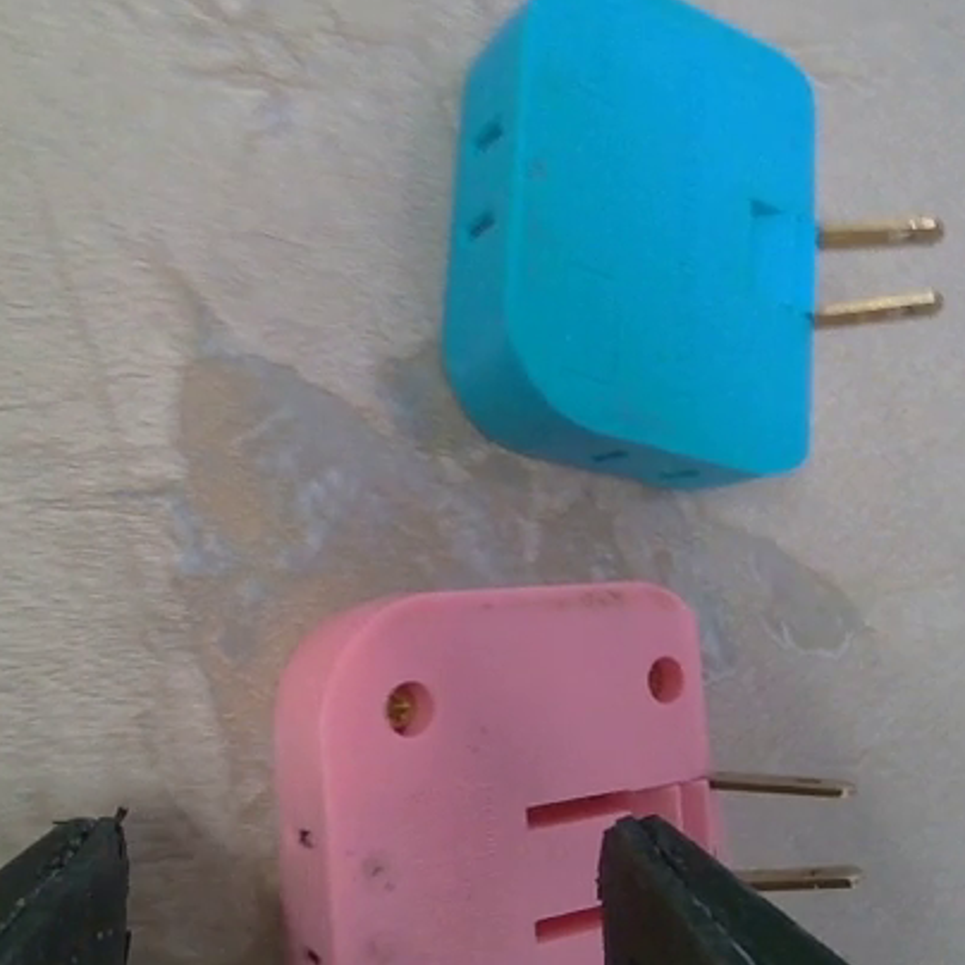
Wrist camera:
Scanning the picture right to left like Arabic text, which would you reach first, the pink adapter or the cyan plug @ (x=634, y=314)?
the cyan plug
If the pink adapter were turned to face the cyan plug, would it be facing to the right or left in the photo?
right
